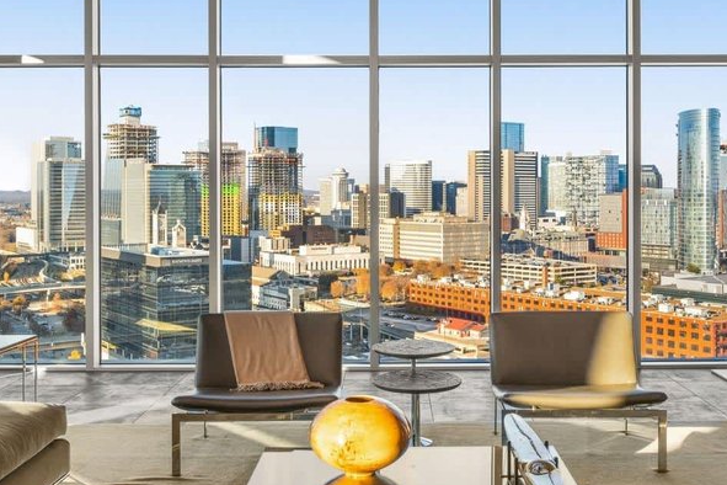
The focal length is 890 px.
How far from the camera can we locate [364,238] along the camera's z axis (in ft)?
26.1

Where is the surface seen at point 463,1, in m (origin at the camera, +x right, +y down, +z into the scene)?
(0.89, -2.13, 7.72)

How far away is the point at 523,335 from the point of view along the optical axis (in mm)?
5413

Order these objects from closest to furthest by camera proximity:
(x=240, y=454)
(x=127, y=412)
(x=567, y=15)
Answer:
(x=240, y=454)
(x=127, y=412)
(x=567, y=15)

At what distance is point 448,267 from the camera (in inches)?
313

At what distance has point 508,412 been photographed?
4.49m

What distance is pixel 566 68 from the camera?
302 inches

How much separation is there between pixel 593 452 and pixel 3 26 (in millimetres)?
6083

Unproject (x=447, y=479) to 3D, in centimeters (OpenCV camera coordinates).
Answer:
(34, 93, 355)

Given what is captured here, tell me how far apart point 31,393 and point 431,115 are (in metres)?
3.99

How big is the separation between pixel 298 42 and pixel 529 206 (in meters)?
2.51

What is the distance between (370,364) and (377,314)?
492 millimetres

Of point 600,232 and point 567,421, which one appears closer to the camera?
point 567,421

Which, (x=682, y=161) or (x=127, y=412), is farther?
(x=682, y=161)

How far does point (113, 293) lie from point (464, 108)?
3509 mm

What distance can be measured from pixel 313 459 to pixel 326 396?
3.01ft

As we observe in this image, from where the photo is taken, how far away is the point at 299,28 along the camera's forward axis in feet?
25.6

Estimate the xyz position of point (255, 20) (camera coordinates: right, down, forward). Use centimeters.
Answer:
(-95, -197, 780)

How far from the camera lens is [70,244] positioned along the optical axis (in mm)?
8003

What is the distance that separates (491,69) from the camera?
25.3 feet

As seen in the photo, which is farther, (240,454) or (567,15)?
(567,15)

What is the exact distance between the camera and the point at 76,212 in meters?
7.97

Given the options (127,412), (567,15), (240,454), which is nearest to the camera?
(240,454)
